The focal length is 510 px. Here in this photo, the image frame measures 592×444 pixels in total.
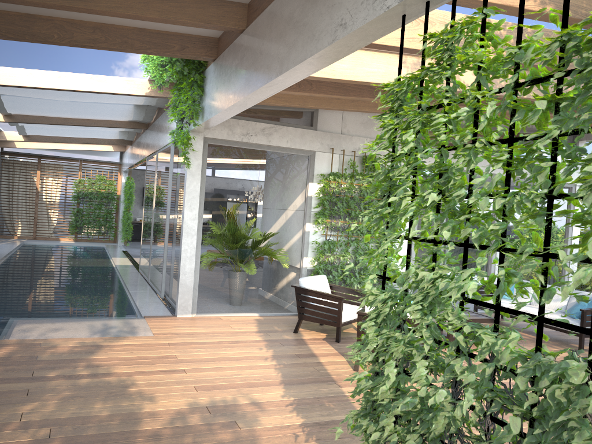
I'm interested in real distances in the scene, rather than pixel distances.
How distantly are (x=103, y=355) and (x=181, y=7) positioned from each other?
3584 millimetres

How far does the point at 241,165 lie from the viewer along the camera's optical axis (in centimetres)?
780

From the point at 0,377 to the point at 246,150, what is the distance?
452cm

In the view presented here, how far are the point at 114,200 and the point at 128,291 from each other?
10.9m

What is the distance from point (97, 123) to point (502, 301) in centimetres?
954

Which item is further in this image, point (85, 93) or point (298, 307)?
point (85, 93)

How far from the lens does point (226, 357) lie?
18.4 ft

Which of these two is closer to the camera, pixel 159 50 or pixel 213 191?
pixel 159 50

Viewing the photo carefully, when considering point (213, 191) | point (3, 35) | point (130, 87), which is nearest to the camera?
point (3, 35)

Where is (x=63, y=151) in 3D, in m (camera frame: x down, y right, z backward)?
(-2.63, -8.64, -19.03)

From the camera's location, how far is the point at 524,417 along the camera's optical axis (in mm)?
1830

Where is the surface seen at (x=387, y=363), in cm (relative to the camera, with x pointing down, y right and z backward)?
(67, 43, -243)

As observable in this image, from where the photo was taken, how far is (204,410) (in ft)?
13.5

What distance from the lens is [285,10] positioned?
4.03 metres

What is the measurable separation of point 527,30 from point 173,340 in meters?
5.17

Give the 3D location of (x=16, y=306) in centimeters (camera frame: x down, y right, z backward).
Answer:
(128, -426, -782)

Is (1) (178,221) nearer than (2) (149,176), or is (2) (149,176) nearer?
(1) (178,221)

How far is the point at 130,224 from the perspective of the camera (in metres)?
17.9

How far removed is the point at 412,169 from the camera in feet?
8.17

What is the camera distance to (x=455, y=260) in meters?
2.24

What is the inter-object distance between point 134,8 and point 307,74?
1901 millimetres

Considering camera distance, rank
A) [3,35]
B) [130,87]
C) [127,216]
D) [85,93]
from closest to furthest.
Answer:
1. [3,35]
2. [130,87]
3. [85,93]
4. [127,216]

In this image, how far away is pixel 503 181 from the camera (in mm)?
2000
